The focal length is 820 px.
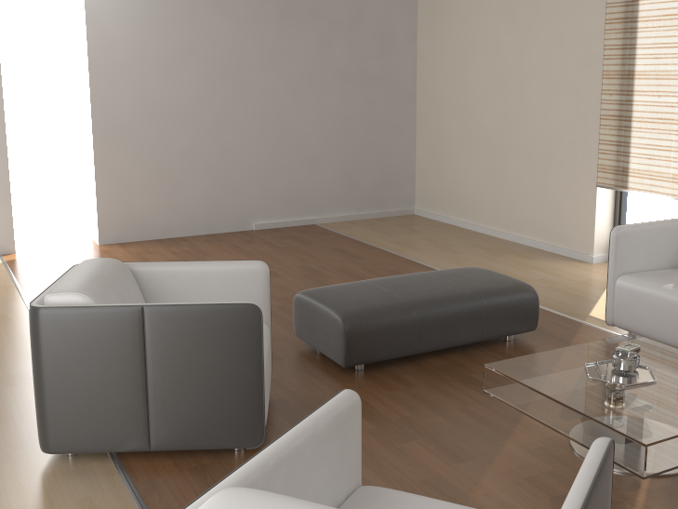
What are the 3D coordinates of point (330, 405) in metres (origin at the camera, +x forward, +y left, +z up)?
(2.27, 0.02, -0.41)

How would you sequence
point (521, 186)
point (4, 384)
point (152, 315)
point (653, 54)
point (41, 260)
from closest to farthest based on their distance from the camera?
point (152, 315) → point (4, 384) → point (653, 54) → point (41, 260) → point (521, 186)

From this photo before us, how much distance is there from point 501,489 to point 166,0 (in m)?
5.73

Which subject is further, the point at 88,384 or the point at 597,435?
the point at 88,384

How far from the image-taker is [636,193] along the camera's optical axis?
244 inches

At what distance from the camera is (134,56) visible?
7.35 meters

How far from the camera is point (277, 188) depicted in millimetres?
8248

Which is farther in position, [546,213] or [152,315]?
[546,213]

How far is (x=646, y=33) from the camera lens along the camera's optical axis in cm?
594

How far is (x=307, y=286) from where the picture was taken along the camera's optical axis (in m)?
6.07

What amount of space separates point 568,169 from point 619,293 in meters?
2.30

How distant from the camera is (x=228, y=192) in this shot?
801 centimetres

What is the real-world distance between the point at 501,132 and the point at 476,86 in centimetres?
58

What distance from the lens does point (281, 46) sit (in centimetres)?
797

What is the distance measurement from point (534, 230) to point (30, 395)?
4.68 meters

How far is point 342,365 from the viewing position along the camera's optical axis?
4.26 m

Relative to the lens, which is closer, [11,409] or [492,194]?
[11,409]

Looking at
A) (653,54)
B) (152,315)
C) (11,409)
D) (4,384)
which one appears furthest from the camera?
(653,54)

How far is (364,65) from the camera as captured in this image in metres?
8.42

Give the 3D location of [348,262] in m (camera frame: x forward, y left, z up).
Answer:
(6.79, -0.08, -0.07)

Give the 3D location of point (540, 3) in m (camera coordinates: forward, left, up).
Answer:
(6.93, -1.72, 2.14)

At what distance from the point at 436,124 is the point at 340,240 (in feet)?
5.85

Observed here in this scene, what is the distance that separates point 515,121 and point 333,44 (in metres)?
2.06
